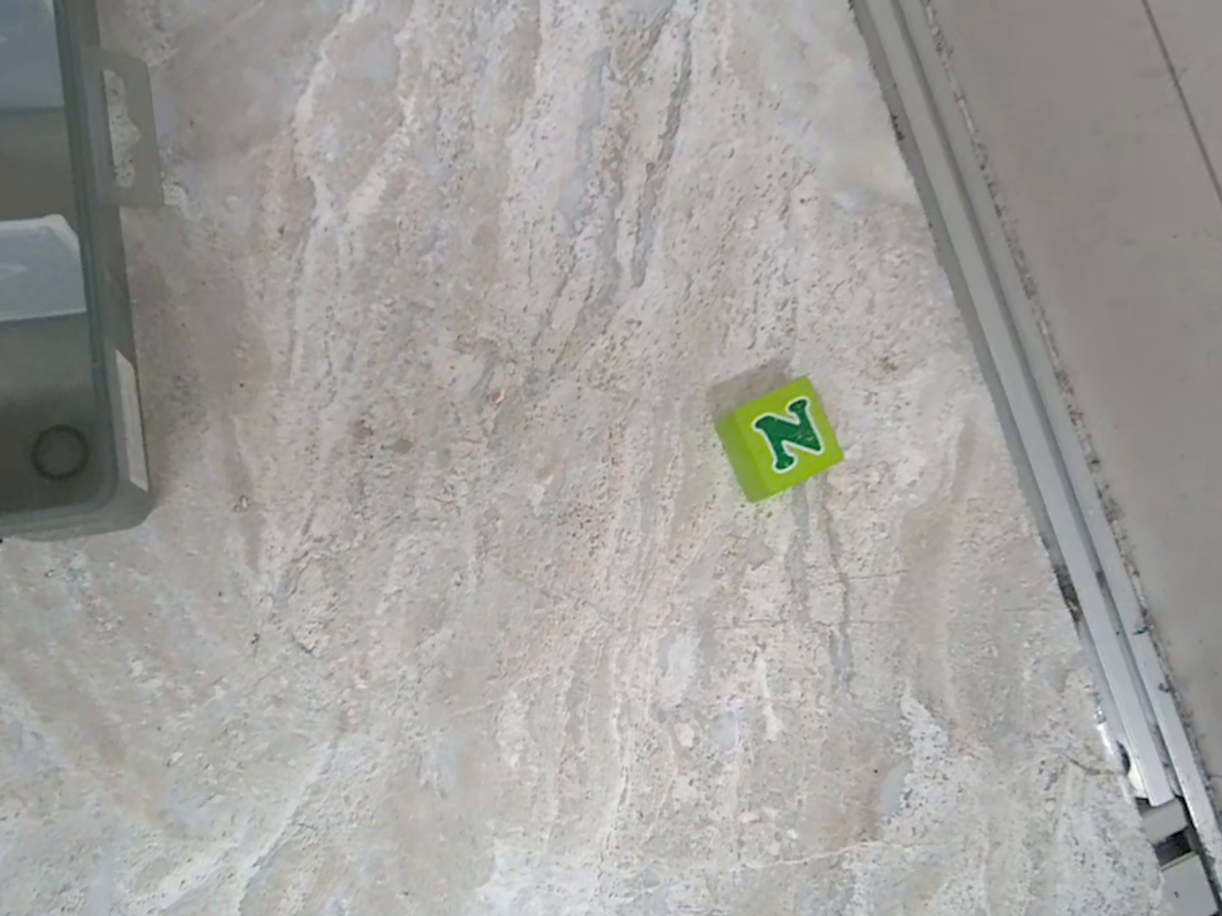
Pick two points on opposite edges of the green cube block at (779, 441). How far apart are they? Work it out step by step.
Actual size ≈ 3.5 cm
Opposite edges: (730, 464), (829, 419)
Size in pixels = √((829 - 730)² + (464 - 419)²) = 109 px
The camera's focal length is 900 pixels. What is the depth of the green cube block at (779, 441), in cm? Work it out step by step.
Distance = focal length · actual size / size in pixels = 900 · 3.5 / 109 = 28.9 cm
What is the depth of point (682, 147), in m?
0.324
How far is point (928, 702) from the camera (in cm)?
30.8
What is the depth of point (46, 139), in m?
0.280
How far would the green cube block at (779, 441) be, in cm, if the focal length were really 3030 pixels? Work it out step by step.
Distance = focal length · actual size / size in pixels = 3030 · 3.5 / 109 = 97.3 cm
